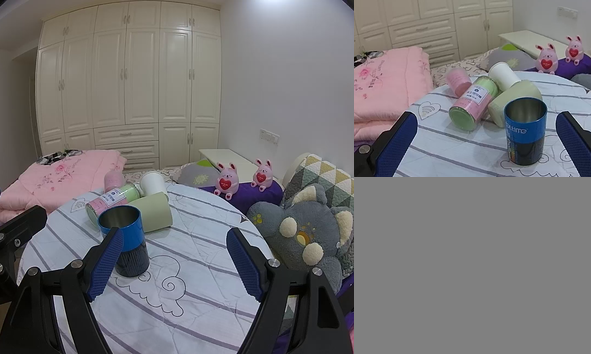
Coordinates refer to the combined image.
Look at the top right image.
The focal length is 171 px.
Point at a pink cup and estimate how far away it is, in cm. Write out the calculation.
Location: (457, 79)
Endpoints: (449, 87), (467, 74)
Span in pixels = √((467 - 449)² + (87 - 74)²) = 22 px
Real span ≈ 6.1 cm
Depth = focal length · real span / span in pixels = 171 · 6.1 / 22 = 47.4 cm
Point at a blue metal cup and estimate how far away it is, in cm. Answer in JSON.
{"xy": [525, 130], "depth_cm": 22.0}
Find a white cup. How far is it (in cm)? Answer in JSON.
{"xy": [504, 73], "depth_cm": 43.9}
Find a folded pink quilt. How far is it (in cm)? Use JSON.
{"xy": [362, 91], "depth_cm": 76.6}
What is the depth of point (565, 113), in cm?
9.9
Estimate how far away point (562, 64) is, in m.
0.86
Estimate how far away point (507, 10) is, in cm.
215.5
